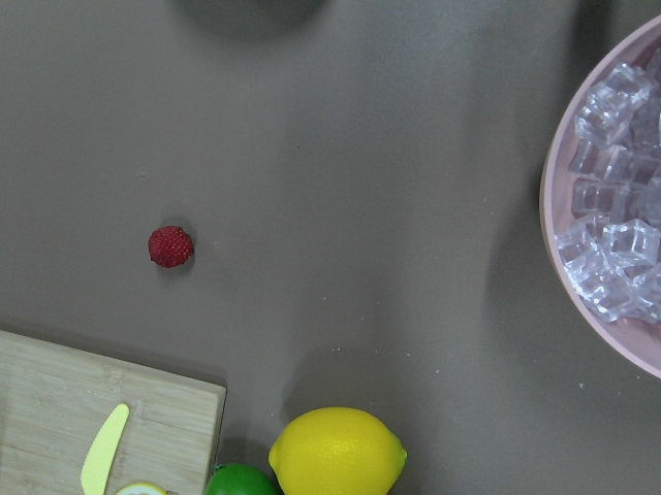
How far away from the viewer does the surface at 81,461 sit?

around 369 mm

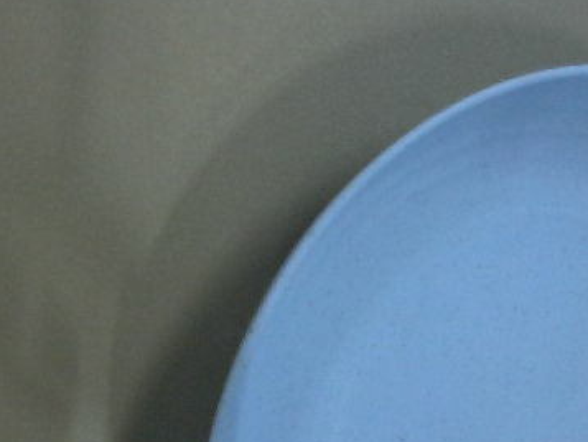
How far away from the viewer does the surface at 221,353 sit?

around 194 mm

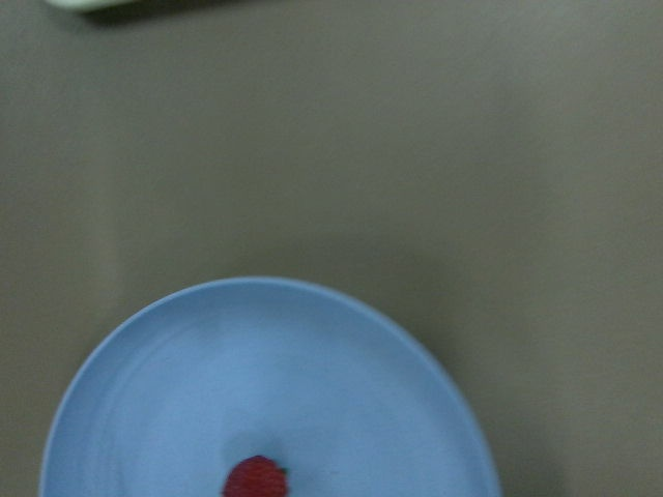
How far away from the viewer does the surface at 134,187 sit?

around 261 mm

